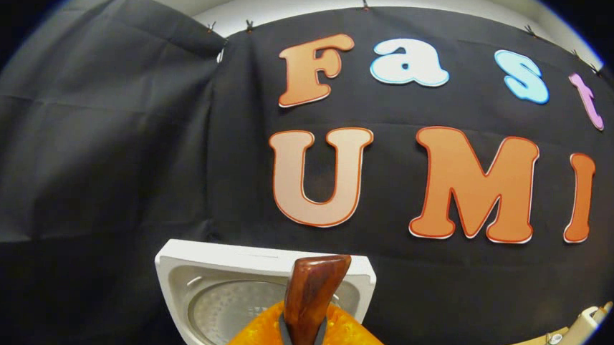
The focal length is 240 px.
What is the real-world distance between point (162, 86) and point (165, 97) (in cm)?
5.6

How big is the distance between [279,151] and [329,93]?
0.860ft

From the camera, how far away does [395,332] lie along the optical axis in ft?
1.481

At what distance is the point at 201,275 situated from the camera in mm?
176

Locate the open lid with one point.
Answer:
[226,293]

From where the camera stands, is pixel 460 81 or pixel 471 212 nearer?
pixel 471 212

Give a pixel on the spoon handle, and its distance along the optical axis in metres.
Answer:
[312, 293], 0.090 metres

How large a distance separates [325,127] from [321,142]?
53mm

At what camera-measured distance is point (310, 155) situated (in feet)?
2.184

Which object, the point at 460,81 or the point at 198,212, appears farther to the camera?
the point at 198,212

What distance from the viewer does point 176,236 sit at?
25.62 inches

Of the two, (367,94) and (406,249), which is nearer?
(406,249)

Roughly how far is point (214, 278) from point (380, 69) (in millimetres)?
705

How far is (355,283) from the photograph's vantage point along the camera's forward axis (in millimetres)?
175

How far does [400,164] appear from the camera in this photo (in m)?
0.545

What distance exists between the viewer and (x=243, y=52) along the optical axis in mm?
876

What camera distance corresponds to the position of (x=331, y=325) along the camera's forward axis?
9.0cm

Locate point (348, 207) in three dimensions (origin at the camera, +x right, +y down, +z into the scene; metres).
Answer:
(0.111, 0.104, 0.590)

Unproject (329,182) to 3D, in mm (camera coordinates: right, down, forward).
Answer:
(62, 30, 630)
